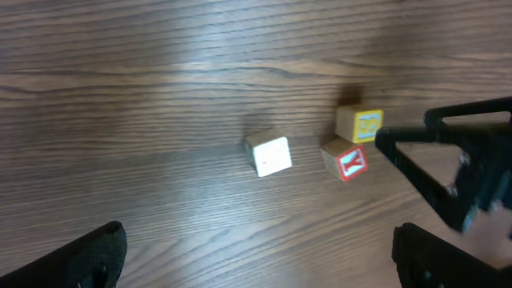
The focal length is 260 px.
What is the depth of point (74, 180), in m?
0.21
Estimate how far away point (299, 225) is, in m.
0.29
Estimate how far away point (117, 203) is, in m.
0.23
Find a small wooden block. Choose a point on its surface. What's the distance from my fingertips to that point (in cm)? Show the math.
Where the fingertips would meet: pixel (254, 236), depth ≈ 9.5 cm
Small wooden block: pixel (344, 156), depth ≈ 24.5 cm
Ahead = object depth − fingertip depth = 24.5 − 9.5 = 15.0 cm
Right of the fingertips ≈ 8.3 cm
Down from the fingertips ≈ -2.3 cm
Total distance = √(ahead² + right² + down²) = √(15.0² + 8.3² + (-2.3)²) = 17.3 cm
